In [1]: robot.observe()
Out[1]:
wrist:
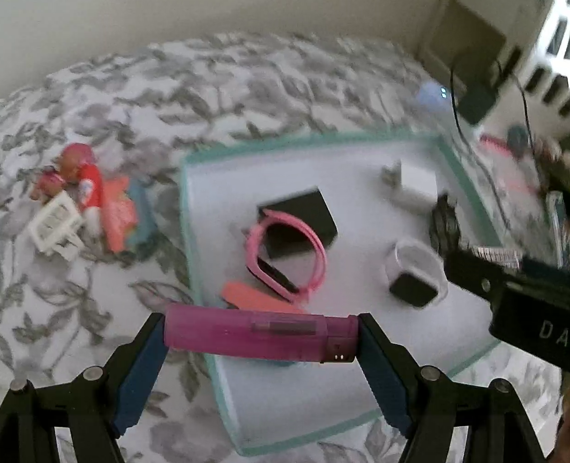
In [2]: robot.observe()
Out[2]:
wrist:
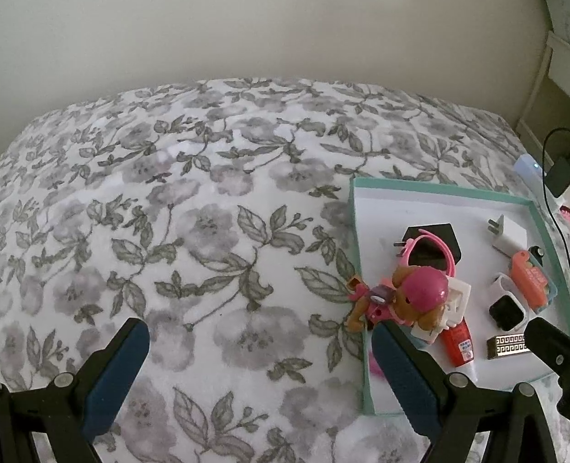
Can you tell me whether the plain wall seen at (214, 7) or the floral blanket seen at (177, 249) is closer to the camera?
The floral blanket

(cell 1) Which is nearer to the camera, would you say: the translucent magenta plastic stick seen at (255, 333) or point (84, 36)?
The translucent magenta plastic stick seen at (255, 333)

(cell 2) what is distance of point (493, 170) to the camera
36.0cm

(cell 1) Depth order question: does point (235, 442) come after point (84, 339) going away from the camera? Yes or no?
No

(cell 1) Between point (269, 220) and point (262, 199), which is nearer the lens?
Point (269, 220)

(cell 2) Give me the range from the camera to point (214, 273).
26.0cm

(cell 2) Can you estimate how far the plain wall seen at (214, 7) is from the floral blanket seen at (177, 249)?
49.1cm

